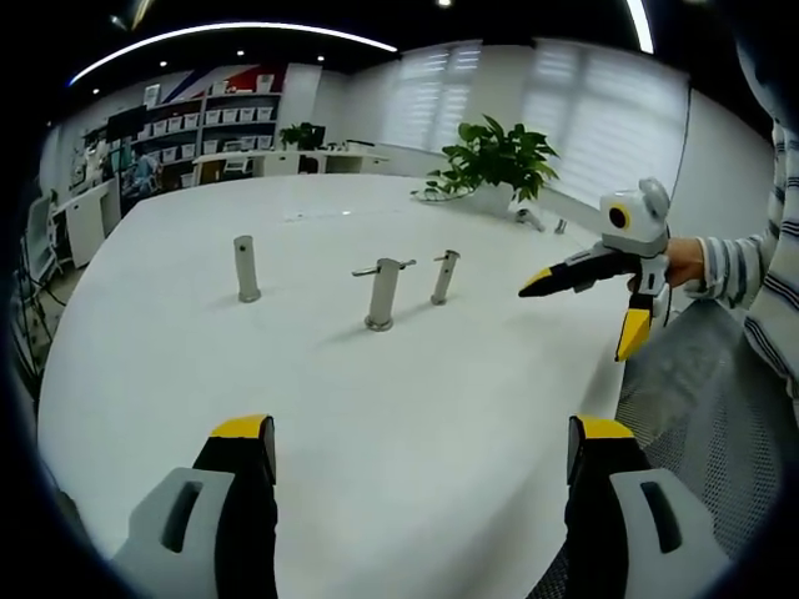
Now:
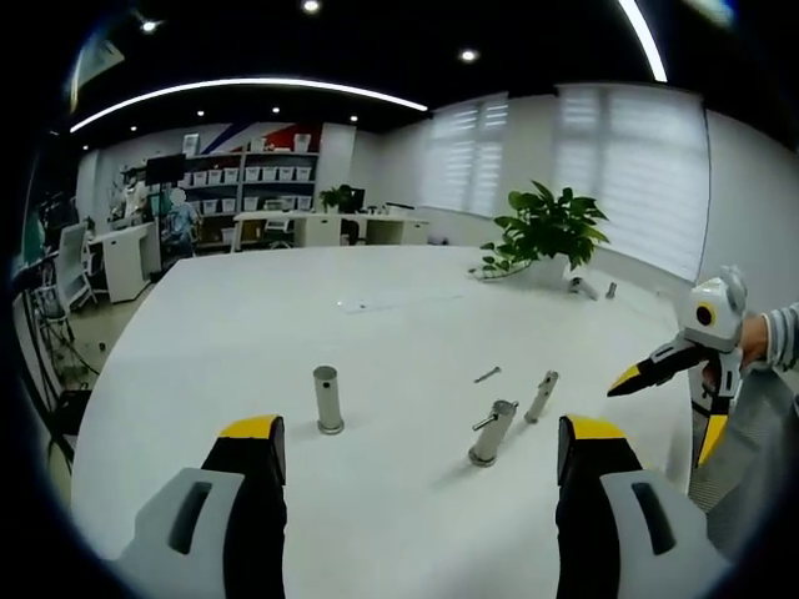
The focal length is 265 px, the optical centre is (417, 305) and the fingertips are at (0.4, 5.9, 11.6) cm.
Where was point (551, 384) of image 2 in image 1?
[450, 262]
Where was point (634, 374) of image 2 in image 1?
[546, 275]
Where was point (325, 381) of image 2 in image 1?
[241, 244]
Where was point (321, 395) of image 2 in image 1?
[239, 260]
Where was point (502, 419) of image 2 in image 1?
[386, 273]
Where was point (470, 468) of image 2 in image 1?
[363, 331]
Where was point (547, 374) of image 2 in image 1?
[446, 252]
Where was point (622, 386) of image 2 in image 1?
[533, 286]
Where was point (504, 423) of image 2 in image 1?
[390, 279]
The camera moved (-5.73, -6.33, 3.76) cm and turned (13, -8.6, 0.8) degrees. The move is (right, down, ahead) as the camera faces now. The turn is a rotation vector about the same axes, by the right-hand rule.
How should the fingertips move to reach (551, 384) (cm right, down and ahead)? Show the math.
Same point in image 1: (450, 262)
Lens distortion: too large to triangulate
Depth by eye ≈ 23.3 cm
Right of the camera ≈ 13.4 cm
Down from the camera ≈ 8.0 cm
Offset = (right, down, depth) - fingertips = (13.4, 8.0, 23.3) - (0.4, 5.9, 11.6) = (13.0, 2.1, 11.7) cm
Between the fingers? no
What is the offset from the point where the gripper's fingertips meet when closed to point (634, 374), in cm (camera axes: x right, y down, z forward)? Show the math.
Same point in image 1: (546, 275)
Lens distortion: too large to triangulate
Depth by eye ≈ 21.9 cm
Right of the camera ≈ 24.8 cm
Down from the camera ≈ 8.0 cm
Offset = (right, down, depth) - fingertips = (24.8, 8.0, 21.9) - (0.4, 5.9, 11.6) = (24.4, 2.1, 10.3) cm
Between the fingers? no
